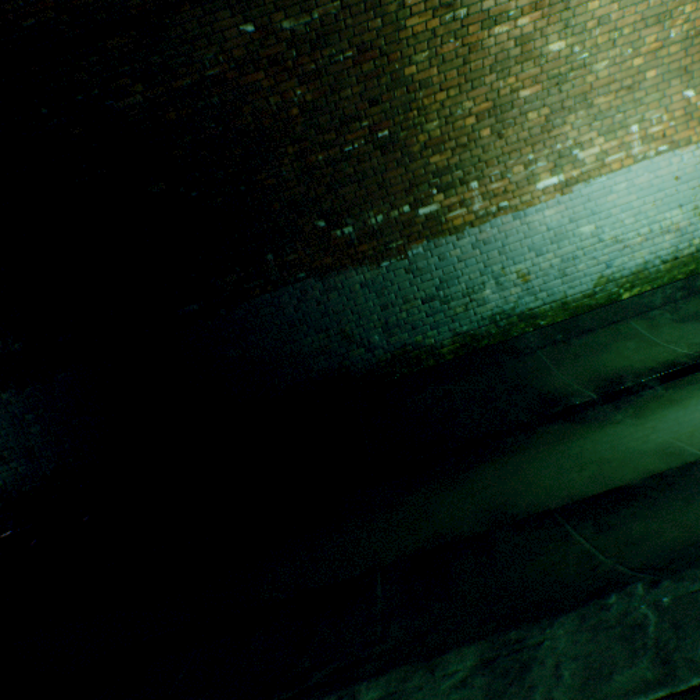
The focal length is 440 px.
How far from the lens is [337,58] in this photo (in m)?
4.78

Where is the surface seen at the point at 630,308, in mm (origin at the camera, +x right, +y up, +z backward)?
(3783, 563, -5765)

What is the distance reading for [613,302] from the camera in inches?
230

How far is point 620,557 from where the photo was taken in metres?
2.20

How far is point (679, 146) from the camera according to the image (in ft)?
18.3

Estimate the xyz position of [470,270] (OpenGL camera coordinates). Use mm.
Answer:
(1638, 1061, -5856)

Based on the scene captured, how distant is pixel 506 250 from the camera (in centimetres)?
581

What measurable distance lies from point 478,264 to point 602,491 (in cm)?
346

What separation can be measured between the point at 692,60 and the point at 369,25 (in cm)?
416

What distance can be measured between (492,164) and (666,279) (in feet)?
9.36

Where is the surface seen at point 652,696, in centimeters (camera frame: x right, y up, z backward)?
(93, -106, -131)

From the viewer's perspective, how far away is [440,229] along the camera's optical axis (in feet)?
19.0

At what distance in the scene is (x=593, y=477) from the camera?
132 inches

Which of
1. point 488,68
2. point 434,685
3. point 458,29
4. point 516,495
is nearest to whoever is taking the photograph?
point 434,685

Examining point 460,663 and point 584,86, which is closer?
point 460,663

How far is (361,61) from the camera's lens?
191 inches

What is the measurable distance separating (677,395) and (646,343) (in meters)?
1.29

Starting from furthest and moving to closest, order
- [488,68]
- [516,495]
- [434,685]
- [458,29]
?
[488,68], [458,29], [516,495], [434,685]

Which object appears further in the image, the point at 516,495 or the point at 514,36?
the point at 514,36

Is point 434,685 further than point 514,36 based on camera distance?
No

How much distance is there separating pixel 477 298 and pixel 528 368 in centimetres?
113

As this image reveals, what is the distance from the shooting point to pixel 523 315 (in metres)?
5.92

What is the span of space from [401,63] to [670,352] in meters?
4.48
